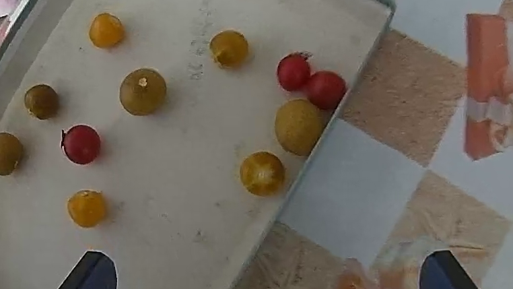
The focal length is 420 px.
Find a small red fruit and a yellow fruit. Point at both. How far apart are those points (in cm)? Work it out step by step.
Small red fruit: pixel (80, 142), depth: about 22.4 cm
Yellow fruit: pixel (301, 124), depth: about 20.8 cm
Gap in the image plane: about 12.6 cm
Depth gap = 22.4 - 20.8 = 1.6 cm
Straight-line distance = sqrt(gap in the image plane^2 + depth gap^2) = sqrt(12.6^2 + 1.6^2) = 12.7 cm
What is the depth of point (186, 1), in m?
0.253
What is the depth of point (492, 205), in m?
0.210
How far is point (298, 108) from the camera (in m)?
0.210
